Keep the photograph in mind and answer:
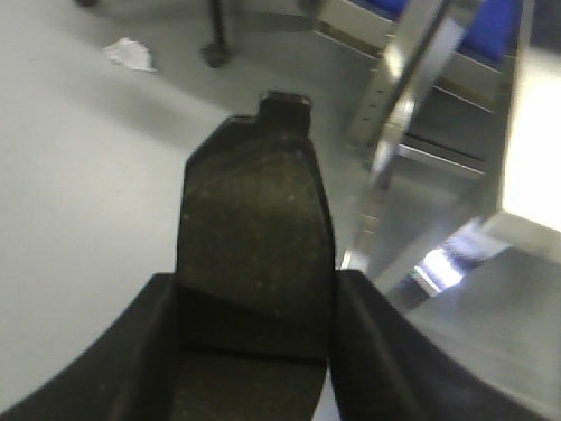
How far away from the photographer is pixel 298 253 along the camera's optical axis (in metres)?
0.114

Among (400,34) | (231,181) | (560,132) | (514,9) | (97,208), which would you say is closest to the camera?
(231,181)

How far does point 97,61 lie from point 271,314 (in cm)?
126.0

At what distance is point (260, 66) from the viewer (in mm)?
1309

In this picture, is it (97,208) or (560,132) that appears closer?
(560,132)

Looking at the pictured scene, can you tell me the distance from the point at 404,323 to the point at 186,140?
1.138 metres

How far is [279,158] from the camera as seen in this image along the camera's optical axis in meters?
0.109

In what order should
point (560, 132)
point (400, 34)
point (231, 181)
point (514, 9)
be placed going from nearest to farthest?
point (231, 181) → point (560, 132) → point (514, 9) → point (400, 34)

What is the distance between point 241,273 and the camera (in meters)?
0.115

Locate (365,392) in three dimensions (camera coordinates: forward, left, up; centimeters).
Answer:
(9.4, -1.4, -3.0)

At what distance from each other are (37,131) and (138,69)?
0.866 feet

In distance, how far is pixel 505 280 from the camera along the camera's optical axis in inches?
48.96

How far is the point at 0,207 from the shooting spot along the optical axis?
108.5 centimetres

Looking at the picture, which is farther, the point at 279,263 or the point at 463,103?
the point at 463,103

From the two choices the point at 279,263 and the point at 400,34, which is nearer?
the point at 279,263

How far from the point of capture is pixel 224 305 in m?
0.116

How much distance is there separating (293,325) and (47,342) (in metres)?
1.000

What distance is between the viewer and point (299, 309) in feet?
0.384

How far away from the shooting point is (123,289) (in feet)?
3.466

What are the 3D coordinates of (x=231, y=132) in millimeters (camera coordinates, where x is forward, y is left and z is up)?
(115, 10, 16)

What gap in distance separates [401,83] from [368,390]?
968mm

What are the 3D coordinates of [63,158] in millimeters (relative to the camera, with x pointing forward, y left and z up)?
(1142, 457, 109)

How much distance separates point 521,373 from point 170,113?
2.888 ft
